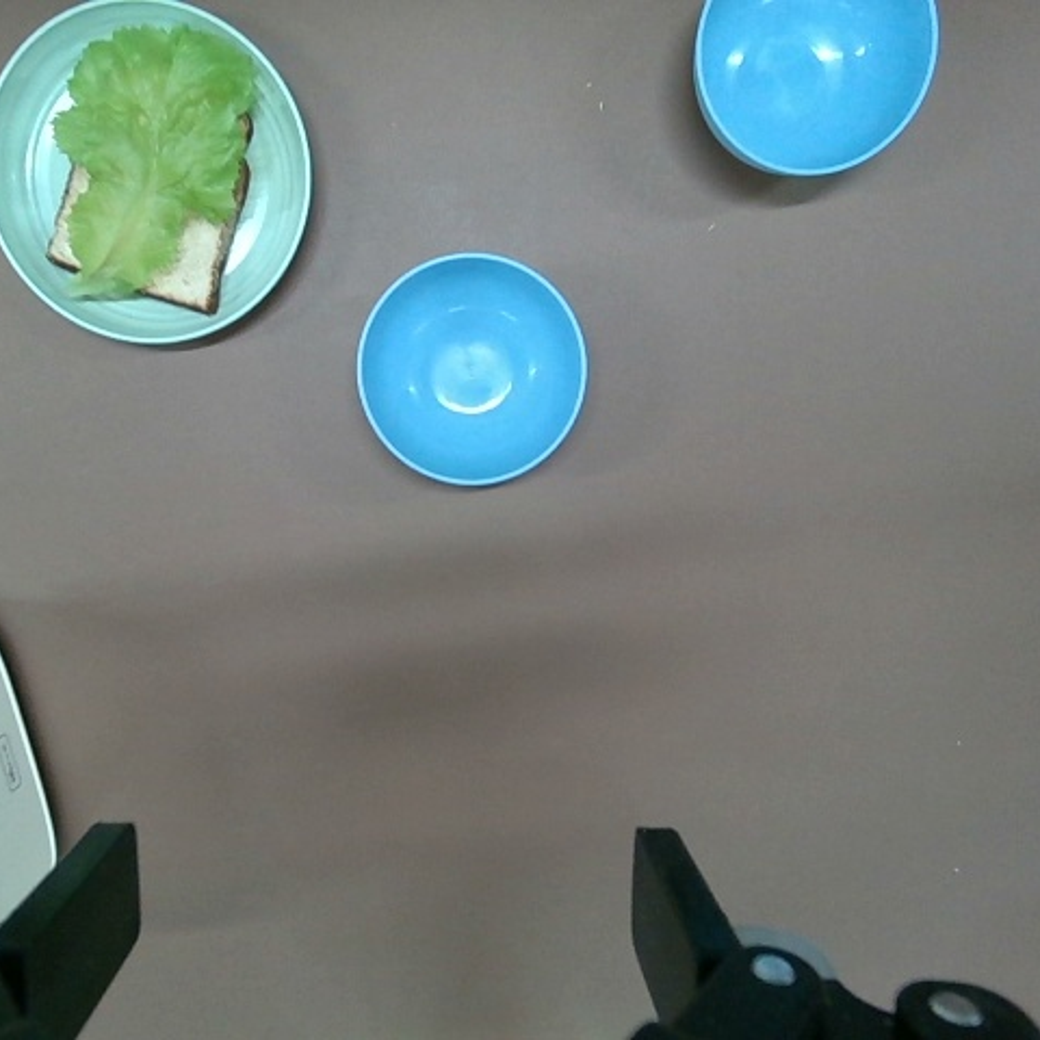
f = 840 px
Answer right or left: where is the green plate seen at (24,172) relative to the blue bowl seen at (471,347) in the photo? Answer: left
The blue bowl seen at (471,347) wider than 9 cm? Answer: Yes
The green plate seen at (24,172) is the goal: which vertical direction on screen gets the blue bowl seen at (471,347) there? Answer: up
